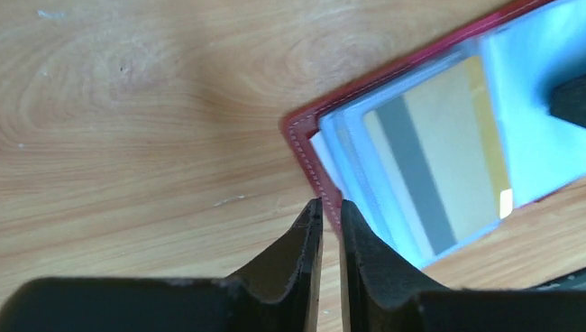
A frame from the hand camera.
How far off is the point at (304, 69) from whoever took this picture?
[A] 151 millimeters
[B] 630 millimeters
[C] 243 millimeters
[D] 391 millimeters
[A] 151 millimeters
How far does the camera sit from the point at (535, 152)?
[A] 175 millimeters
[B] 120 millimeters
[A] 175 millimeters
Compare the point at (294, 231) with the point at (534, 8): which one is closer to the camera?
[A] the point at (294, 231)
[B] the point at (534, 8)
[A] the point at (294, 231)
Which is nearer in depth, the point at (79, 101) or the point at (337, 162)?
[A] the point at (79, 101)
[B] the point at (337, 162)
[A] the point at (79, 101)
